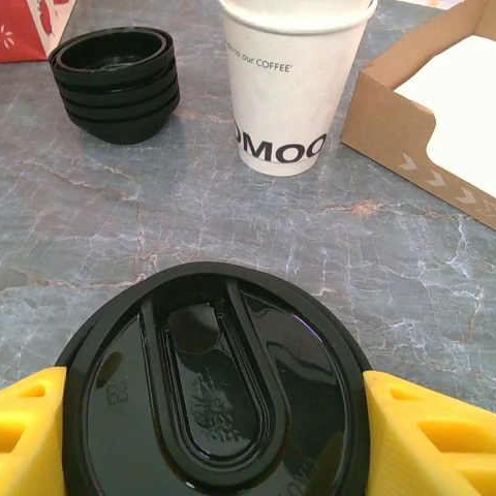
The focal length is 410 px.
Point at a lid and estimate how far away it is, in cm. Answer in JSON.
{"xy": [215, 381], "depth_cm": 9.4}
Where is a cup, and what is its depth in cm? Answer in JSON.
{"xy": [291, 49], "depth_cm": 20.4}
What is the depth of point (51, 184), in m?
0.287
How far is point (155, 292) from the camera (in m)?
0.102
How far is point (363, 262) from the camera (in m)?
0.242
